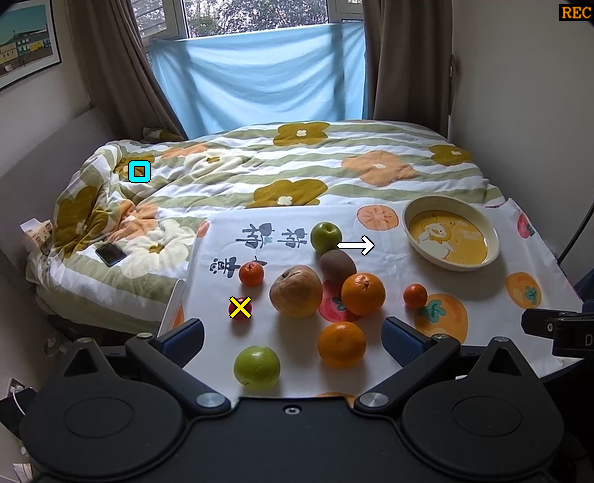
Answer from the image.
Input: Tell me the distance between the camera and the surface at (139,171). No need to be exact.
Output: 1114mm.
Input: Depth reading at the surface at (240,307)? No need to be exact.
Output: 383mm.
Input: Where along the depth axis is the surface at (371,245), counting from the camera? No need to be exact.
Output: 473mm.
